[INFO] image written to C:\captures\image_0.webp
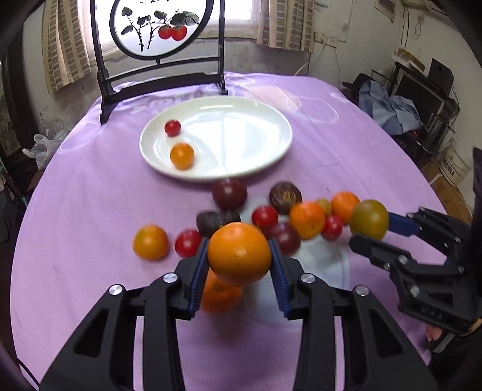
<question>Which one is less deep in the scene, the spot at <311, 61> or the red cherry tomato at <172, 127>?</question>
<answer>the red cherry tomato at <172, 127></answer>
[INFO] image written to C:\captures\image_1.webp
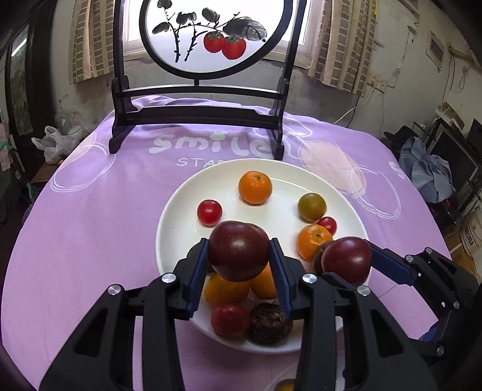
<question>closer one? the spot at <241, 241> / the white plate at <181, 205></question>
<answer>the spot at <241, 241></answer>
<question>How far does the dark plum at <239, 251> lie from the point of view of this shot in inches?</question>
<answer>around 4.1 inches</answer>
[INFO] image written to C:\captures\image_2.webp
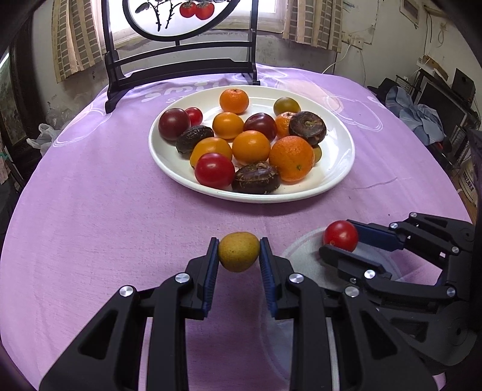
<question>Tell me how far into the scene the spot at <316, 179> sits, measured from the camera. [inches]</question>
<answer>around 7.2 inches</answer>
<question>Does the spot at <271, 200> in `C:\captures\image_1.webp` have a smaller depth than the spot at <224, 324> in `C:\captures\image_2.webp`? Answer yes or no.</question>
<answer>no</answer>
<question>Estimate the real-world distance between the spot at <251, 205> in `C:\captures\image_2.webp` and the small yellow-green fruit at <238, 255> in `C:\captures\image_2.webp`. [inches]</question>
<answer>around 2.9 inches</answer>
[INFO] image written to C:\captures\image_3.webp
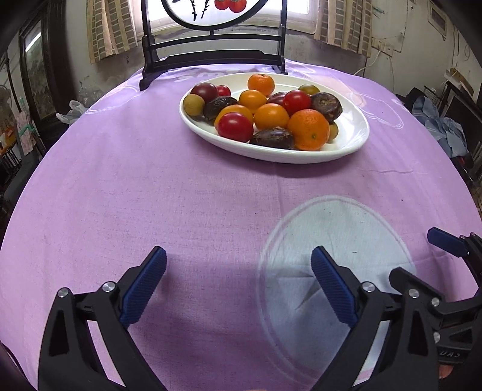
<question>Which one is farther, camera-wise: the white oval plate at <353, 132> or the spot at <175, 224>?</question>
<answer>the white oval plate at <353, 132></answer>
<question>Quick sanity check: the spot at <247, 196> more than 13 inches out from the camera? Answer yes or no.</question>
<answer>no</answer>
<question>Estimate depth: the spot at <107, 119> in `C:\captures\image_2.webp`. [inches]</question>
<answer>around 11.0 inches</answer>
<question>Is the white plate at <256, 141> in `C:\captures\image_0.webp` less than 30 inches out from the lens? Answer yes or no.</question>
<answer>yes</answer>
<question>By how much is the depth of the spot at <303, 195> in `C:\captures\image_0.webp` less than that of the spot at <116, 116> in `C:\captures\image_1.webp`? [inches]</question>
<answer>2.0 inches</answer>
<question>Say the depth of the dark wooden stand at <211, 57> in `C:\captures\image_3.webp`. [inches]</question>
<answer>around 14.5 inches</answer>
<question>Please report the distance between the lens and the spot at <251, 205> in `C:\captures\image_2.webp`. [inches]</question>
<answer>around 6.8 inches</answer>
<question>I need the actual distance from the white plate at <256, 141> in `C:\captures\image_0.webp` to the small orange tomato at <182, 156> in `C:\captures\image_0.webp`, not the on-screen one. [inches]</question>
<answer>around 5.2 inches</answer>
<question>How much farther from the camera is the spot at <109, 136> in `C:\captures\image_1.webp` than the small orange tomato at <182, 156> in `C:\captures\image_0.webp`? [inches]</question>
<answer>3.8 inches</answer>
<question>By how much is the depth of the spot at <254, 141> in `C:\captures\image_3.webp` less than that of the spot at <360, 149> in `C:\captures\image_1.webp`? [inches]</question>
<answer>9.9 inches</answer>
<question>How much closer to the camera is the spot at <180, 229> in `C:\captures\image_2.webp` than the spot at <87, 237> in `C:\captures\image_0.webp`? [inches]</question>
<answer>1.2 inches</answer>
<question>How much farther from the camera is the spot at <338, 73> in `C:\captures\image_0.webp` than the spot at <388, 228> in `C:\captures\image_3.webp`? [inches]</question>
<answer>33.3 inches</answer>
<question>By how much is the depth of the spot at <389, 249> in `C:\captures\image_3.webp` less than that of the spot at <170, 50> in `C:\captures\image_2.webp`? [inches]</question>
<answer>6.8 inches</answer>
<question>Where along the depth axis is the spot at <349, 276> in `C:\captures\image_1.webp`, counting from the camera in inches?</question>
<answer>around 3.8 inches</answer>
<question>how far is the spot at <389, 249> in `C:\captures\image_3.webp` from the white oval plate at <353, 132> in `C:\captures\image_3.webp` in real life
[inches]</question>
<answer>around 6.1 inches</answer>
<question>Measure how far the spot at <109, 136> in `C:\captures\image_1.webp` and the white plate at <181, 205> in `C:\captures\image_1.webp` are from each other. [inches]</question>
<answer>around 11.8 inches</answer>
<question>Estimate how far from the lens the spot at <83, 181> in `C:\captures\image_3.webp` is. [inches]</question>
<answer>around 6.6 inches</answer>
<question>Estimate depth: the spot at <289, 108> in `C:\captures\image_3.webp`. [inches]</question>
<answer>around 7.1 inches</answer>
